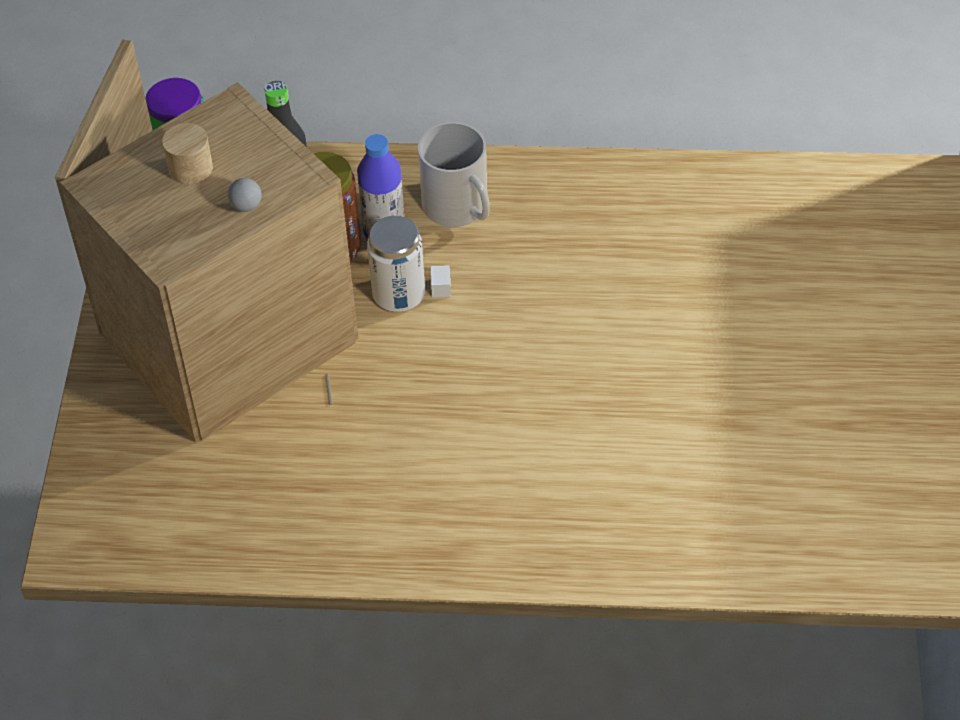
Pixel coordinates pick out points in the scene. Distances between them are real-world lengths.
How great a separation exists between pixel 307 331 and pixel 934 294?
0.831 meters

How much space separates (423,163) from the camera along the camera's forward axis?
264.7 cm

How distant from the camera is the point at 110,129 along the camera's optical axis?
2489 mm

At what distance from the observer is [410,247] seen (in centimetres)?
253.9

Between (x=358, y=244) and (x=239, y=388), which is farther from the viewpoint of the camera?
(x=358, y=244)

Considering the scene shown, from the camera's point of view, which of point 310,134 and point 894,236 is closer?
point 894,236

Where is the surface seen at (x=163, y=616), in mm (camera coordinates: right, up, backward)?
(-492, -399, -3084)

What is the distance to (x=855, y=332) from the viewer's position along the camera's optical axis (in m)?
2.594

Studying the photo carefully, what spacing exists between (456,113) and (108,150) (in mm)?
1316

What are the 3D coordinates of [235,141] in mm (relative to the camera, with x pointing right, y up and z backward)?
(-296, 265, -2401)

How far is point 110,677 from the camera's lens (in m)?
3.021

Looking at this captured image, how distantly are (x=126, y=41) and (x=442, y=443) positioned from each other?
647mm

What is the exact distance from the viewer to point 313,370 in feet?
8.450

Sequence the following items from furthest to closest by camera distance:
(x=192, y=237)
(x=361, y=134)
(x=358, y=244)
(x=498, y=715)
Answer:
(x=361, y=134) > (x=498, y=715) > (x=358, y=244) > (x=192, y=237)

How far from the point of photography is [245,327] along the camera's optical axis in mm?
2417

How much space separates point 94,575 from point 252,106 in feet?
1.978

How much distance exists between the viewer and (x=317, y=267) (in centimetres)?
243.7

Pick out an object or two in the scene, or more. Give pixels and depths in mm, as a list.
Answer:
- ball (244, 194): 2302 mm
- jar (396, 263): 2547 mm
